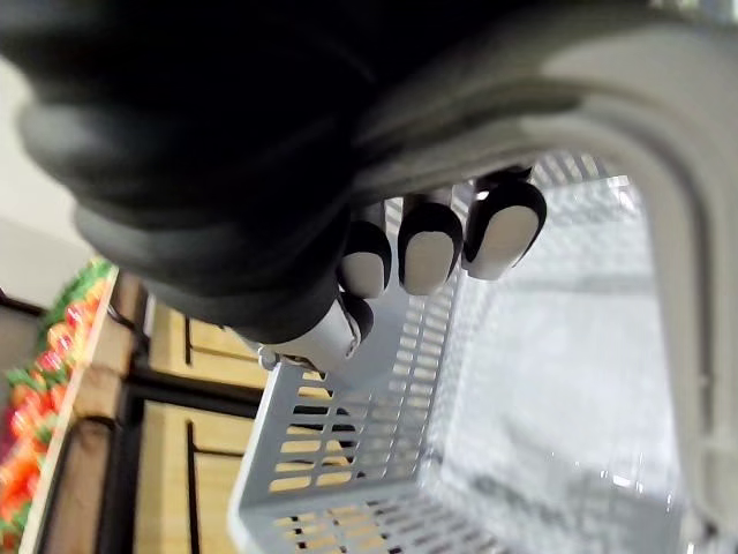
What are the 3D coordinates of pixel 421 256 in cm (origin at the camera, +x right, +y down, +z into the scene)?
(1.8, -1.0, 10.2)

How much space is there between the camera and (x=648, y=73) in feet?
0.163

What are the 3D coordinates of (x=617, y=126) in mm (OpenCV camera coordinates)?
(42, -27, 56)

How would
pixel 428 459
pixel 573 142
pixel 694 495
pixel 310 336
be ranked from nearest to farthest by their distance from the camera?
pixel 573 142 → pixel 310 336 → pixel 694 495 → pixel 428 459

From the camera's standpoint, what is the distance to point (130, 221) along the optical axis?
0.052 meters

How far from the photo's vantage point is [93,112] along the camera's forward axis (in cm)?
4.1

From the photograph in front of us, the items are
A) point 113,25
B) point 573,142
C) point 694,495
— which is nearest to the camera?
point 113,25

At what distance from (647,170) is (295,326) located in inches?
2.90

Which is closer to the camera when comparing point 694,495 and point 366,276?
point 366,276

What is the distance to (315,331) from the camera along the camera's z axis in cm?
8.5

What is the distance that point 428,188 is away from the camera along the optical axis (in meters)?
0.072

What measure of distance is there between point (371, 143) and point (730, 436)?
129 mm

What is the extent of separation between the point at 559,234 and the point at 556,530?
0.686 ft

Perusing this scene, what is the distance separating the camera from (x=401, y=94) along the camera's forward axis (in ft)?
0.187

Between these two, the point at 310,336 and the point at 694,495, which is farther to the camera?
the point at 694,495

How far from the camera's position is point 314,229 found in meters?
0.063

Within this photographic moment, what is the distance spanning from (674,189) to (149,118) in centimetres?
8.4

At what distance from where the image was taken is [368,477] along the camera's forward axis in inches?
10.92

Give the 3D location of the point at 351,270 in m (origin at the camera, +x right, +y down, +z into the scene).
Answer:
(-0.002, -0.006, 0.101)

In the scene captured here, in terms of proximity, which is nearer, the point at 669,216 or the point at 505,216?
the point at 669,216

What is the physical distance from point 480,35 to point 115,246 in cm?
6.5

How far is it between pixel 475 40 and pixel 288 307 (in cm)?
5.6

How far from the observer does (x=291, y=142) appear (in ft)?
0.171
